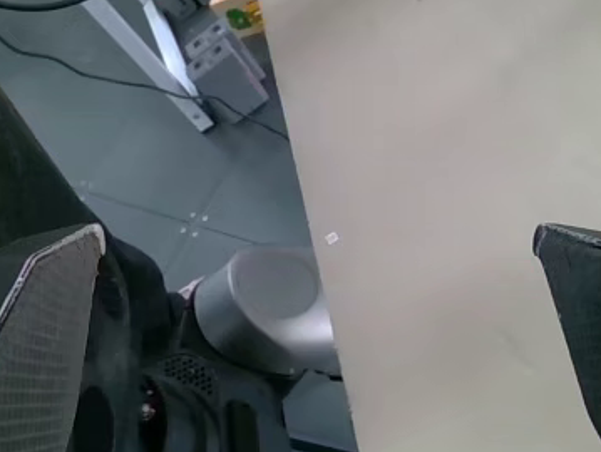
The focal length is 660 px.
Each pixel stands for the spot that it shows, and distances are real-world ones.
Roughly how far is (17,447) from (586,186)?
186 millimetres

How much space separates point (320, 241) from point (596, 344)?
16.8 centimetres

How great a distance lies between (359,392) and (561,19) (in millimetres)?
158

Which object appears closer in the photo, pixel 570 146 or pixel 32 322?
pixel 32 322

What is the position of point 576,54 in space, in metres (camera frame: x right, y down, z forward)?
(0.099, -0.062, 0.236)

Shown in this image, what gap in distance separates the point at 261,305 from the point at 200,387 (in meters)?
0.07

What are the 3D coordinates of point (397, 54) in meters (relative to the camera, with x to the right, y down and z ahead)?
(0.042, -0.075, 0.286)

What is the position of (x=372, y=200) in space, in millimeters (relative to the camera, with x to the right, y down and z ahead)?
(27, -10, 250)

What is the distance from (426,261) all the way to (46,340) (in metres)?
0.16

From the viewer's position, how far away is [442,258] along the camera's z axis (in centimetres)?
22.0

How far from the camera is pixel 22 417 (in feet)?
0.23

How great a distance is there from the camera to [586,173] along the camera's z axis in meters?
0.21

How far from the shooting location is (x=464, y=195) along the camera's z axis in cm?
23.0

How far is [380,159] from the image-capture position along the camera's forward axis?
0.850ft

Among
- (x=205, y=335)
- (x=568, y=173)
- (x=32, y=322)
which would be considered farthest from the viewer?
(x=205, y=335)

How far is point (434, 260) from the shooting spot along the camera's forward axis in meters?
0.22

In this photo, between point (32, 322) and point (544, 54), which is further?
point (544, 54)

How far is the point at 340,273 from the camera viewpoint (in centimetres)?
24.0

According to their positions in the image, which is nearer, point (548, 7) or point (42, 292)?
point (42, 292)

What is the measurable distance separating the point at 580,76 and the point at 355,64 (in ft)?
0.33

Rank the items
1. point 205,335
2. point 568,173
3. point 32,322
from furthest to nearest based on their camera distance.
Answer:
point 205,335
point 568,173
point 32,322

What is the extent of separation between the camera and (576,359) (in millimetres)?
95

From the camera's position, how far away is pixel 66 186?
28.1cm
